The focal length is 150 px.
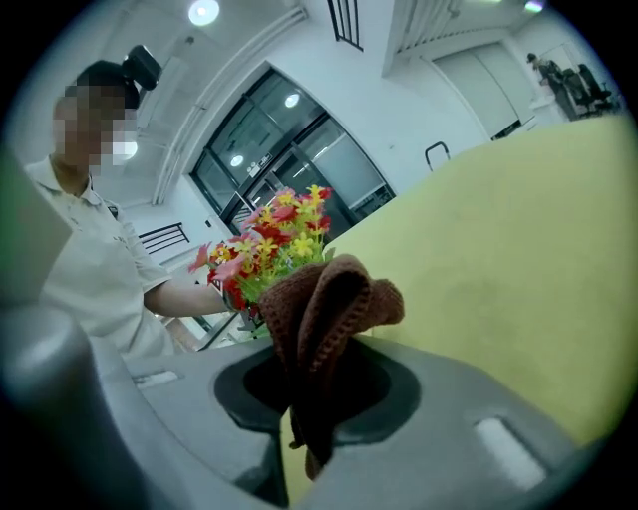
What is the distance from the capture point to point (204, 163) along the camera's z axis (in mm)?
3136

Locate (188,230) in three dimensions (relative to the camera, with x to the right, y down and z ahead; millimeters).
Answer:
(-3715, -741, 3424)

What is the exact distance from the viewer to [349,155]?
2.556 metres

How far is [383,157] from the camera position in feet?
7.127

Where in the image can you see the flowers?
(268, 245)

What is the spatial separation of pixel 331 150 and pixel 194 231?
397.8 cm

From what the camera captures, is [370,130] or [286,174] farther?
[286,174]

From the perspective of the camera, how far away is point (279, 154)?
2.691 meters

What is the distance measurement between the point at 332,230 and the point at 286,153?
6.162 ft

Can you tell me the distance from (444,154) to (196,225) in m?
5.655

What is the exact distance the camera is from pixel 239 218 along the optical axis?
3500mm

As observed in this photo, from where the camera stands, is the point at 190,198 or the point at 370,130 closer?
the point at 370,130

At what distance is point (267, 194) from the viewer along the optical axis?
10.228 ft

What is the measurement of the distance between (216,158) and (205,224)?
1.750 meters

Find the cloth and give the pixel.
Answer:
(328,309)

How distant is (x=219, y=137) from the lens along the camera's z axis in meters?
2.828

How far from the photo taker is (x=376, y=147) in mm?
2128

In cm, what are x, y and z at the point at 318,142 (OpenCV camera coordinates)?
(-4.2, -228.8, 260.0)

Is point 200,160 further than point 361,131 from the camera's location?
Yes
